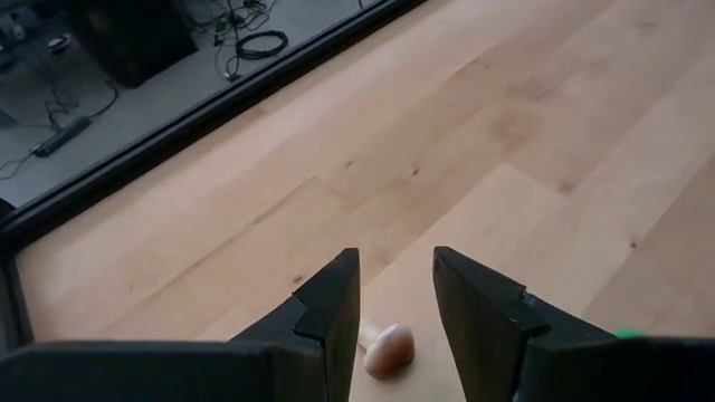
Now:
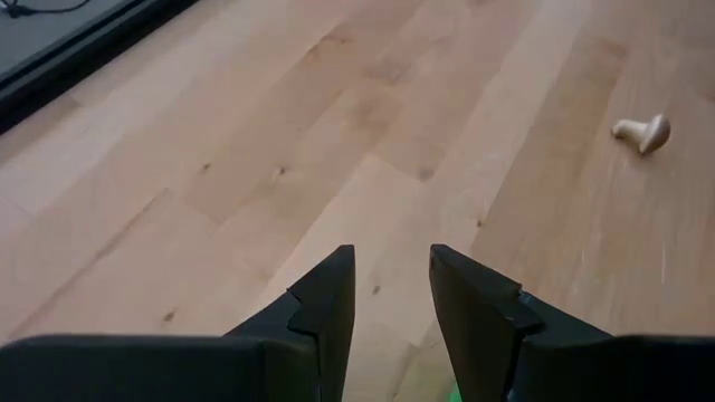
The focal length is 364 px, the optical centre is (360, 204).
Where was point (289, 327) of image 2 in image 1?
on the gripper
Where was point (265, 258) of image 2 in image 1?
[388, 244]
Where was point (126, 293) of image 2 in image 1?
[270, 253]
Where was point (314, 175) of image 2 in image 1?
[445, 178]
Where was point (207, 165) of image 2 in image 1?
[350, 162]
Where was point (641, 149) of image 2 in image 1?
out of view
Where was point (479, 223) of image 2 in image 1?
[634, 245]
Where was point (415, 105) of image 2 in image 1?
[560, 121]
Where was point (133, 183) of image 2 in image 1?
[290, 170]
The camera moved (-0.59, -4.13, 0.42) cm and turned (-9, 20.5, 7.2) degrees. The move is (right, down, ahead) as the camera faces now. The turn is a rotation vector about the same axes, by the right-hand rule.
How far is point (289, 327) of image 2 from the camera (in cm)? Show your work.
Same point in image 1: it moves with the camera, so can't triangulate
Depth by eye ~ 6.0 cm
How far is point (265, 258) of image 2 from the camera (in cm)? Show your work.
Same point in image 1: (388, 244)
Lens distortion: small
Without the rotation = (388, 244) rotated by (9, -20.5, -7.2) degrees = (257, 191)
Parallax in y = 191 - 258 = -67 px
Pixels from centre = 191 - 204 = -13 px
Depth = (focal length * move down - pixels from centre * move ahead) / parallax = (364 * (-4.13) - (-13) * 0.42) / (-67) = (-1503.32 - (-5.46)) / (-67) = -1497.86 / (-67) = 22.4 cm
